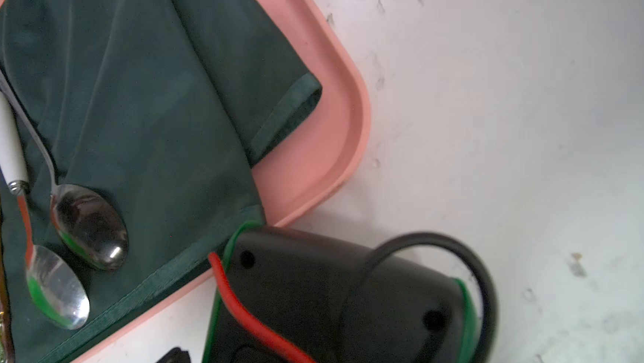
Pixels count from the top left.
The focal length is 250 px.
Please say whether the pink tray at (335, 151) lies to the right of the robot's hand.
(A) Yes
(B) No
A
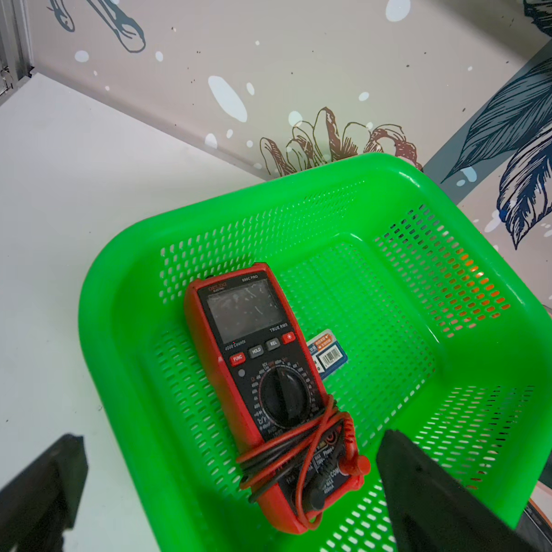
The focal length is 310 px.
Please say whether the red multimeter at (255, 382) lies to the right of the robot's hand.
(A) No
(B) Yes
B
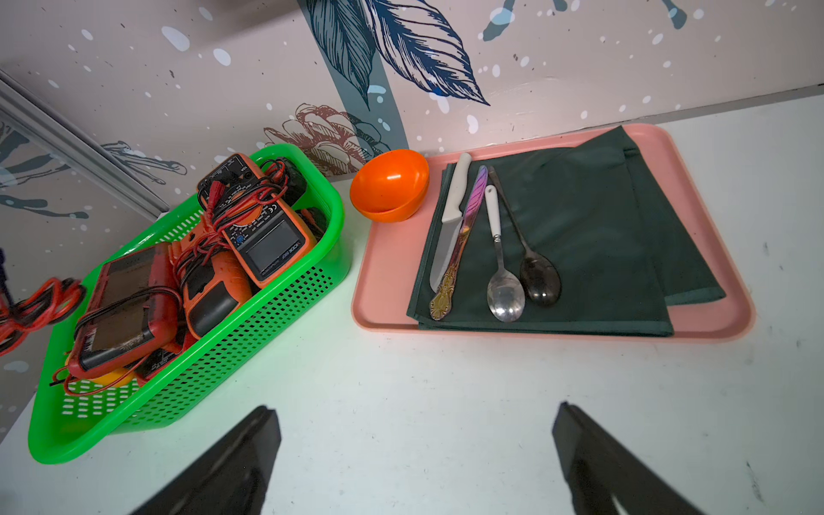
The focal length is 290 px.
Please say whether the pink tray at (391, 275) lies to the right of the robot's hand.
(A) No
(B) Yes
A
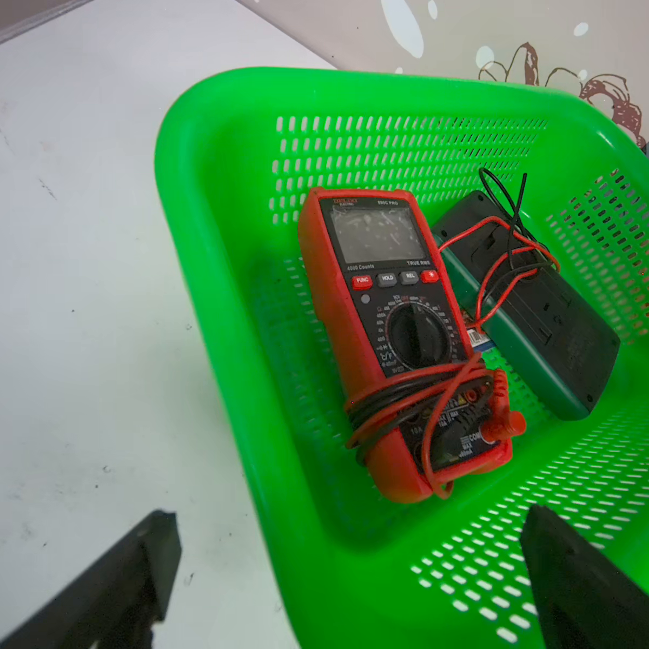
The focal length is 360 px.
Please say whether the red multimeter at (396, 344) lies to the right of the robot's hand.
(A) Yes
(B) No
A
